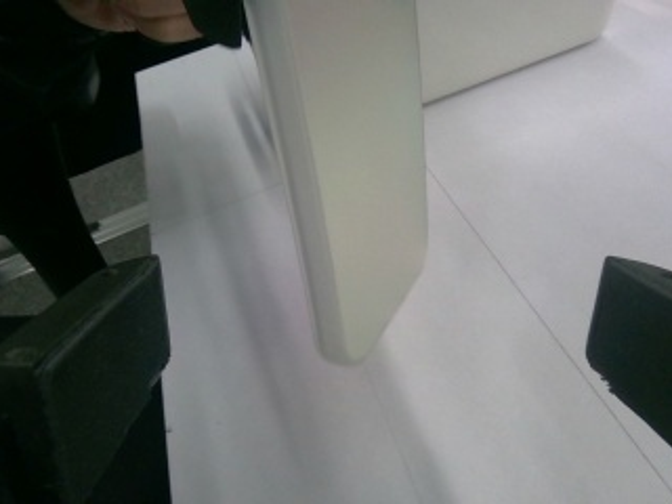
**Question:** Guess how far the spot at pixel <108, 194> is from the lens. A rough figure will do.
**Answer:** Its depth is about 66 in.

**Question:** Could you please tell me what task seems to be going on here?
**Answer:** Possibly handing a pale slab-like object to the gripper

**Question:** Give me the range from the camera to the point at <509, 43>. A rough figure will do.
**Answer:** Roughly 13 in.

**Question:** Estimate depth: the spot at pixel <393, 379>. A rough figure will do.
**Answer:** Looks like 9 in.

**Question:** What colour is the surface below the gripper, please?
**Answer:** White

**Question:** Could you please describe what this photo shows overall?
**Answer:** A pale, flat, slab-like object with rounded edges is held upright over a white surface, with part of a hand visible at the top left. Another white, box-like object sits behind it at the top right. Dark gripper jaws show at the left and right edges, and a grey floor is visible beyond the surface on the left.

